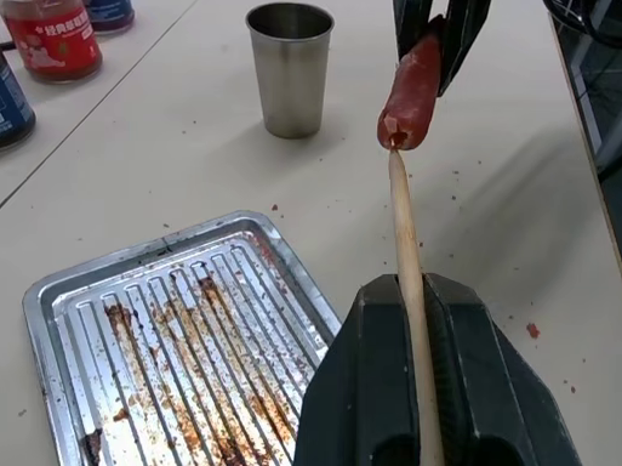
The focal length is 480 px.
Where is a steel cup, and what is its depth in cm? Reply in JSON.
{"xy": [290, 67], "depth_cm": 33.4}
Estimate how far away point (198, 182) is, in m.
0.338
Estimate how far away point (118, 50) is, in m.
0.452
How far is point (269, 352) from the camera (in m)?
0.245
